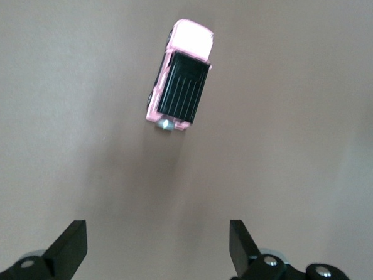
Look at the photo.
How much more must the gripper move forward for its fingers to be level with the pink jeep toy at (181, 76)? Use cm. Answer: Still 10.9 cm.
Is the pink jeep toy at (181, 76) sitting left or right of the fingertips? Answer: right
